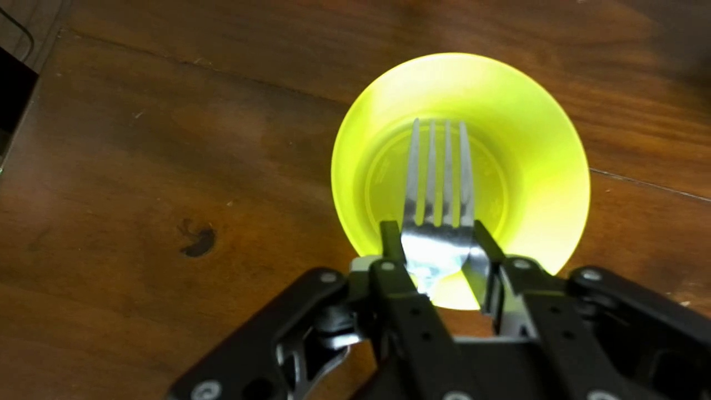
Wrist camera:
The range from the camera to pixel 37,152 is 8.8 inches.
The camera sees pixel 13,223 at a depth of 8.5 inches.
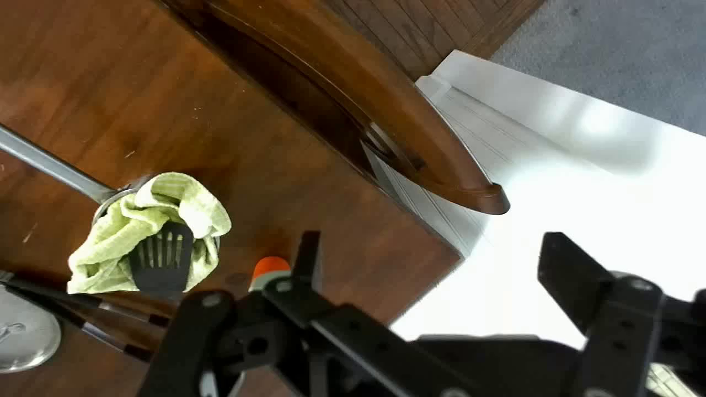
The range from the camera to pixel 497,358 is 3.5 inches.
The camera sees pixel 304,220 at a depth of 26.2 inches.
